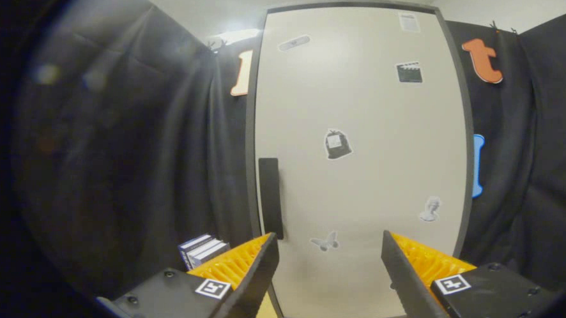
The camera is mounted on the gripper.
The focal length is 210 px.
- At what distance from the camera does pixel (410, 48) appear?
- 26.5 cm
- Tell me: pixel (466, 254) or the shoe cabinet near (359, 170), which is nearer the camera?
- the shoe cabinet near (359, 170)
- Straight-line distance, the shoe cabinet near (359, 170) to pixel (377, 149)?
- 4.7 cm
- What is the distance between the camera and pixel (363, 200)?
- 30.2 cm
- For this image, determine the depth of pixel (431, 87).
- 25.9 cm
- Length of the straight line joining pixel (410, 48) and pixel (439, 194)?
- 29.8 cm
